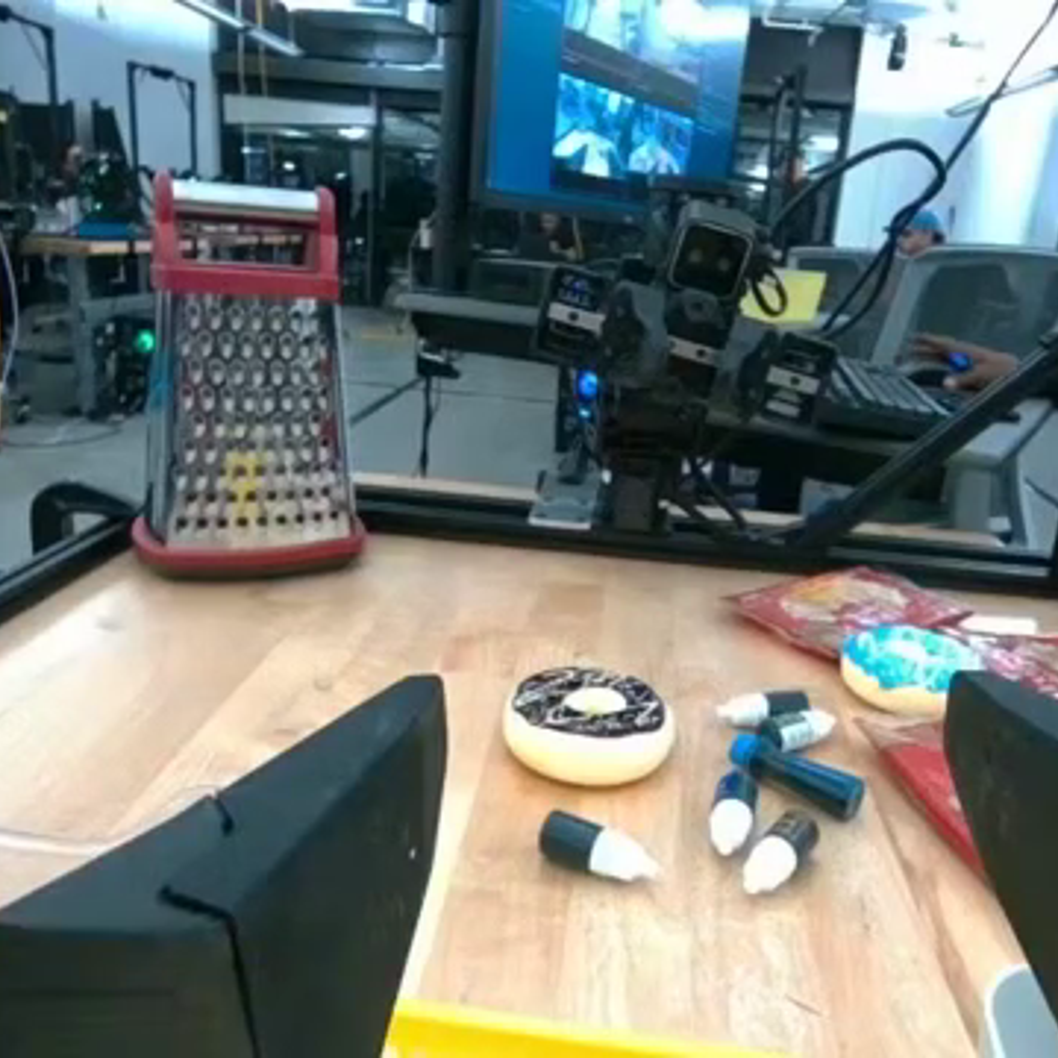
the donut @ (586,718) depth (from camera): 45.0cm.
width of the donut @ (586,718) in scene: 7.9cm.
